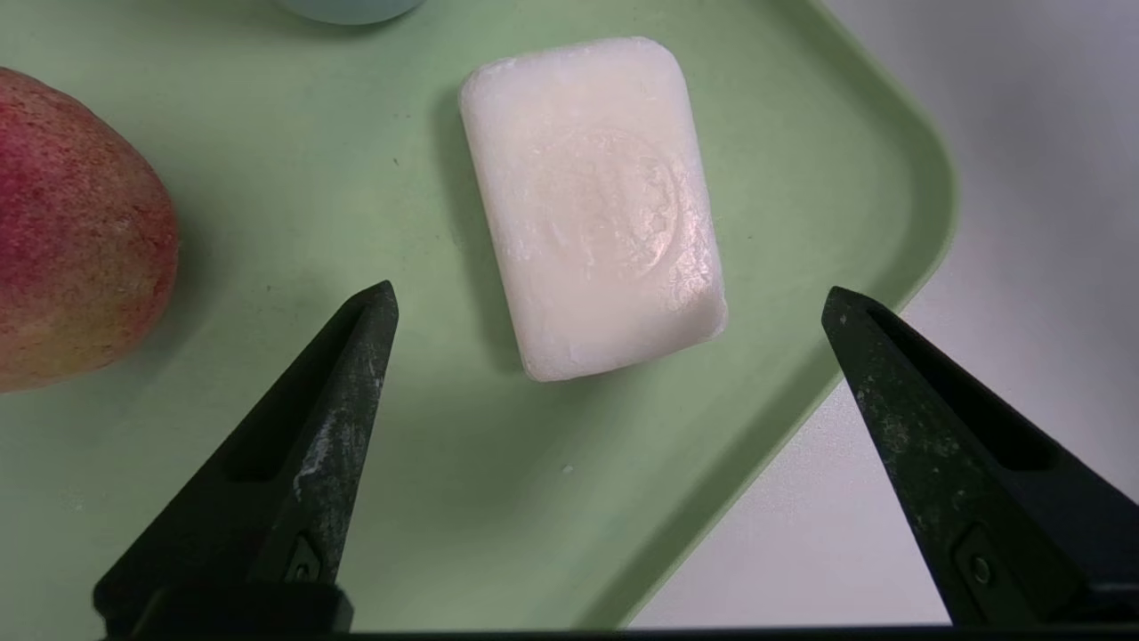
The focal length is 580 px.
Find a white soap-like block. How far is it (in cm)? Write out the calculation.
Pixel: (592, 206)
Edges: (562, 47), (631, 365)
Apparent span = √((631 − 562)² + (365 − 47)²) = 325 px
Physical span ≈ 8.4 cm
Distance from the camera = focal length × physical span / apparent span = 580 × 8.4 / 325 = 15.0 cm
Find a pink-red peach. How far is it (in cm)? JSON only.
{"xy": [76, 232], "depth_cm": 11.9}
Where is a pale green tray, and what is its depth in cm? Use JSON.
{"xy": [374, 179], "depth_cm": 17.0}
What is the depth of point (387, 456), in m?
0.178
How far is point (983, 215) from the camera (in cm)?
19.1
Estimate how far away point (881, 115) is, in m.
0.181
